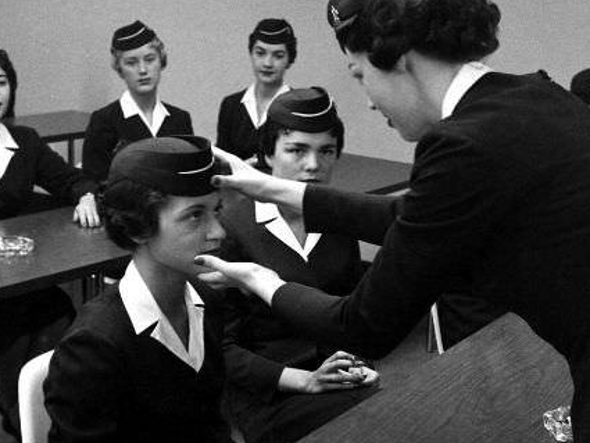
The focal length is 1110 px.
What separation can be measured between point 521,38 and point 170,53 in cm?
212

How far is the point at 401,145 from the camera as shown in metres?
5.42

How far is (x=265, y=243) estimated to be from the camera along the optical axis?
2.89 meters

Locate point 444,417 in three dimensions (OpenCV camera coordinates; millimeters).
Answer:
(266, 348, 1960)

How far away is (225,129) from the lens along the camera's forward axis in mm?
5232

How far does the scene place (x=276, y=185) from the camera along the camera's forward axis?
6.67ft

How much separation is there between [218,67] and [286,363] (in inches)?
140

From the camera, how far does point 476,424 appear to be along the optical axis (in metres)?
1.94

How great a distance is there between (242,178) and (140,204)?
22 centimetres

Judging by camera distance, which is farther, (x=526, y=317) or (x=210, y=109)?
(x=210, y=109)

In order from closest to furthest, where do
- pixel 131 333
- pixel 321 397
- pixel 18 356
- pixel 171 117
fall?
pixel 131 333
pixel 321 397
pixel 18 356
pixel 171 117

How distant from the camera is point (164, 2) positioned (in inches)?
247

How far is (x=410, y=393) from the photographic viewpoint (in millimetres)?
2059

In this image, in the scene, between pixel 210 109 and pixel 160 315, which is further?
pixel 210 109

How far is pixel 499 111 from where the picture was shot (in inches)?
55.9

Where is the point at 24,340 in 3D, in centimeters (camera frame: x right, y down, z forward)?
(-82, 36, 338)

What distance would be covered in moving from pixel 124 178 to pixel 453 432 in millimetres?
817

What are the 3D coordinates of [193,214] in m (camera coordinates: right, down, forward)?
(-0.20, -0.01, 2.19)

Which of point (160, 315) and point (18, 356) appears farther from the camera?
point (18, 356)

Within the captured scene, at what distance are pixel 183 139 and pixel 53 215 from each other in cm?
155

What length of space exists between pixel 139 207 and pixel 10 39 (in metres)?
5.26

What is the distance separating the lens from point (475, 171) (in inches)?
54.6

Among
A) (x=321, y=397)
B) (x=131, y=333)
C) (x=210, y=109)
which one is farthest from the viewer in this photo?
(x=210, y=109)
